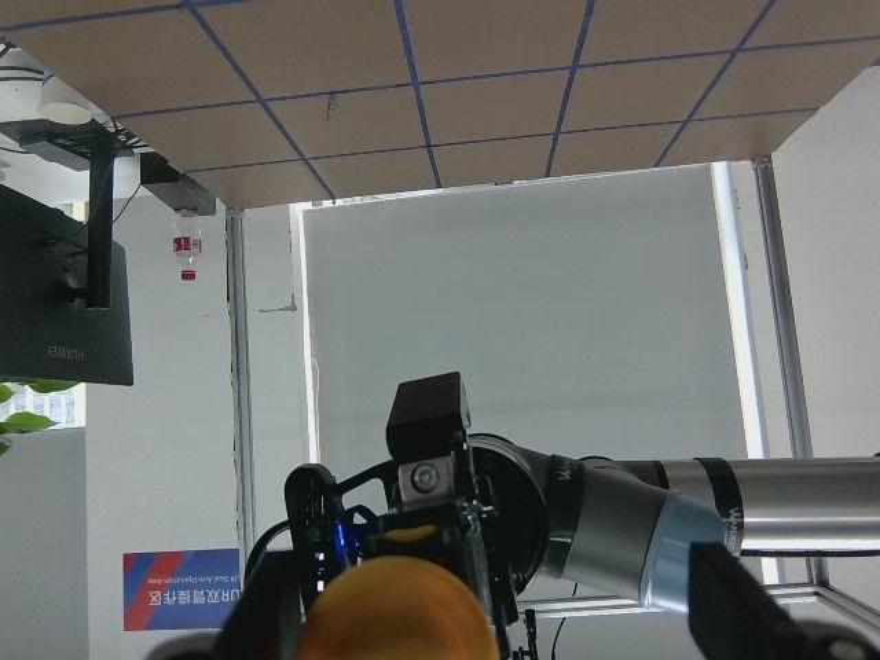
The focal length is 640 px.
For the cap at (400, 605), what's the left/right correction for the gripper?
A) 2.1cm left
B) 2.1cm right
A) 2.1cm left
